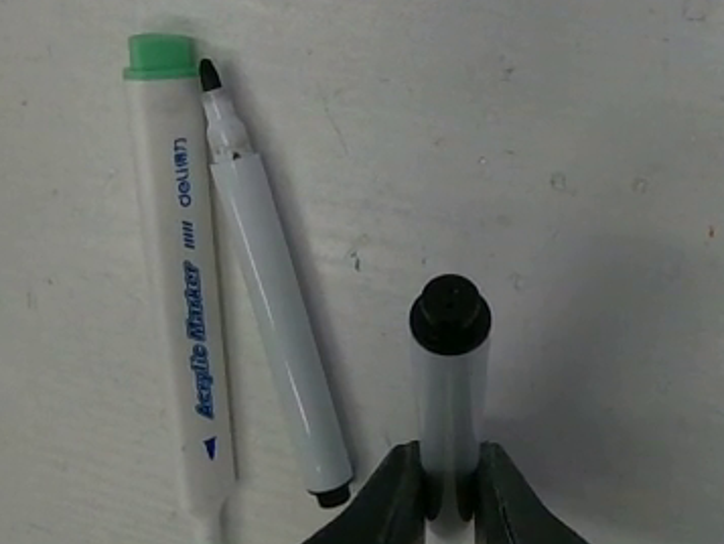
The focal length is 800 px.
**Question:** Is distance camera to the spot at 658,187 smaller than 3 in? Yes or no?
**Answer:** No.

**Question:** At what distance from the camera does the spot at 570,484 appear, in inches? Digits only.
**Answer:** 5.9

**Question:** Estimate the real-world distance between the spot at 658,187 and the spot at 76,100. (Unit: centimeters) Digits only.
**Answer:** 10.8

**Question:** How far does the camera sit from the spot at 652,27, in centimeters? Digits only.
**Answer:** 12.2

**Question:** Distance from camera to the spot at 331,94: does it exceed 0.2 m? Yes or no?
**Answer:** No.

